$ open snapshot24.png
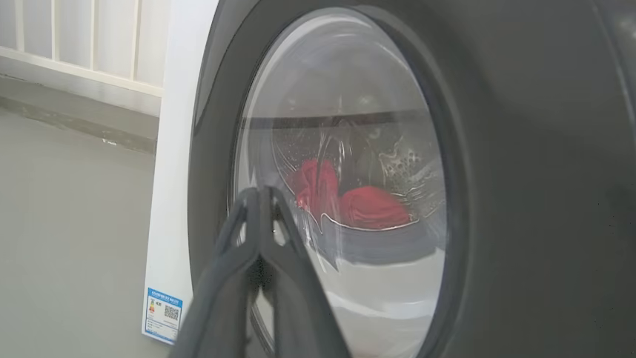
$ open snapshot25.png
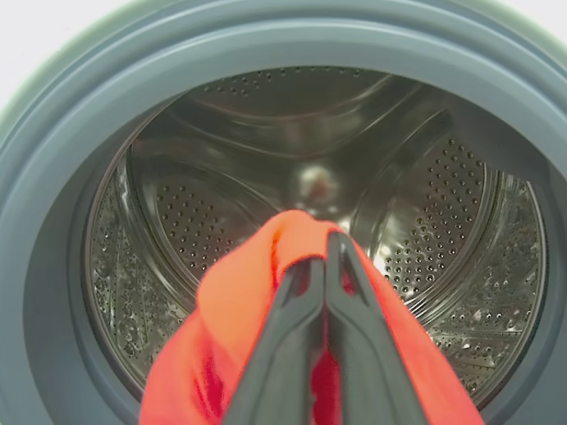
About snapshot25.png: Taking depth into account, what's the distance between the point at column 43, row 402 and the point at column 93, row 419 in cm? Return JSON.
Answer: {"result_cm": 4.4}
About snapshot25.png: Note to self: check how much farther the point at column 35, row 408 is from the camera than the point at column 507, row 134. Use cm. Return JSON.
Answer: {"result_cm": 5.9}
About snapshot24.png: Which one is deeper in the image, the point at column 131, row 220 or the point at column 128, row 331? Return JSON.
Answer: {"result": "point at column 131, row 220"}
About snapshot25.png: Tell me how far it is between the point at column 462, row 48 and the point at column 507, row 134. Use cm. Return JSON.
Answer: {"result_cm": 5.1}
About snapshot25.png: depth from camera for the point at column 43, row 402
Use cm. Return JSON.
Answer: {"result_cm": 22.6}
